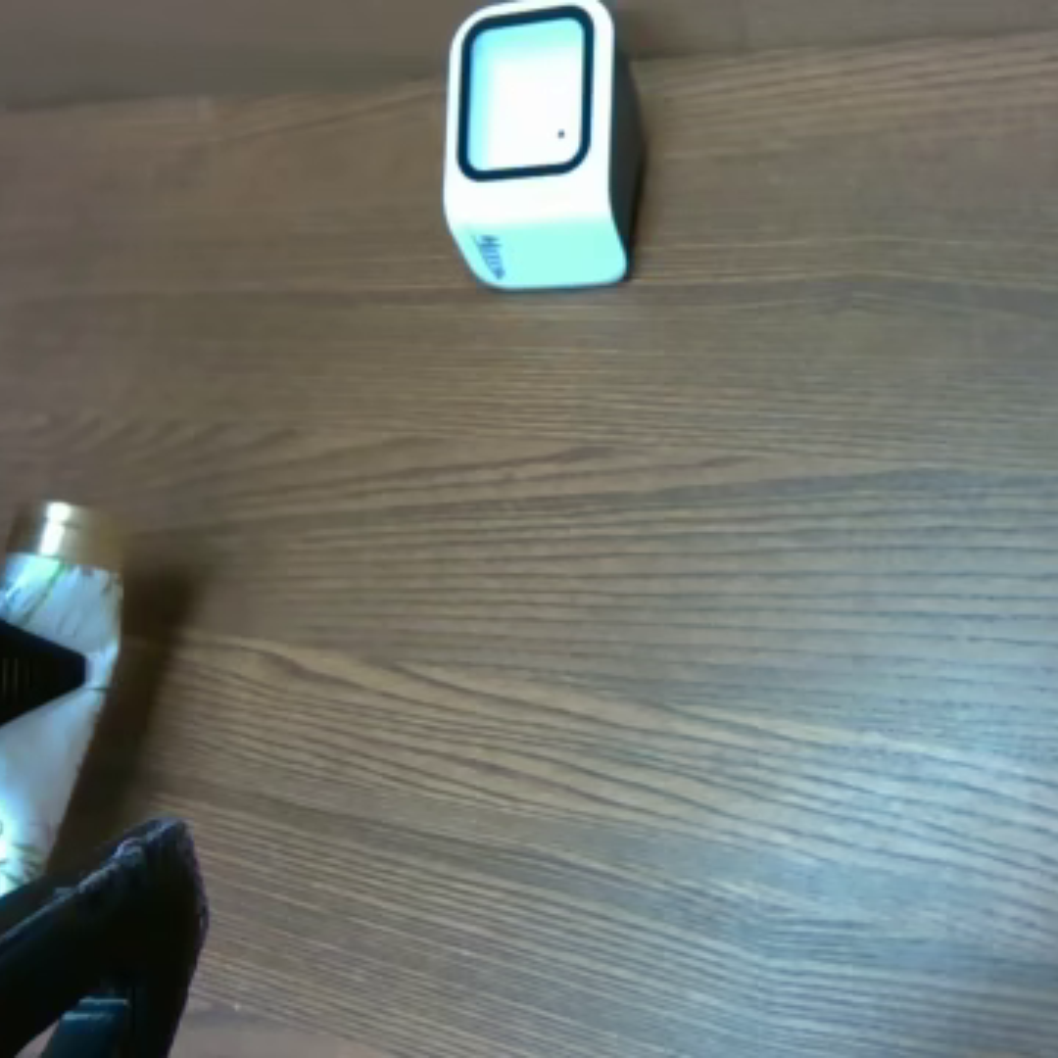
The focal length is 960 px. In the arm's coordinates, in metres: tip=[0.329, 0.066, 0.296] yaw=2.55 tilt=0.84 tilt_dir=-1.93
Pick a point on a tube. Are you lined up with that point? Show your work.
Tube: pixel (7, 777)
Where the gripper would land, going straight down: (852, 896)
Gap right in the image: about -0.345 m
Gap up in the image: about 0.044 m
Image right, in the arm's axes = (cos(yaw), sin(yaw)) = (cos(2.55), sin(2.55)) = (-0.830, 0.558)
Image up, in the arm's axes = (-sin(yaw), cos(yaw)) = (-0.558, -0.830)
Move = gap right * image right + gap up * image up = -0.345 * (-0.830, 0.558) + 0.044 * (-0.558, -0.830) = (0.262, -0.229) m
Goal = tip + move = (0.329, 0.066) + (0.262, -0.229) = (0.591, -0.163) m
Length of the move = sqrt(0.262^2 + (-0.229)^2) = 0.348 m
Lined up (within 0.02 m)? 0.348 >= 0.02, so no
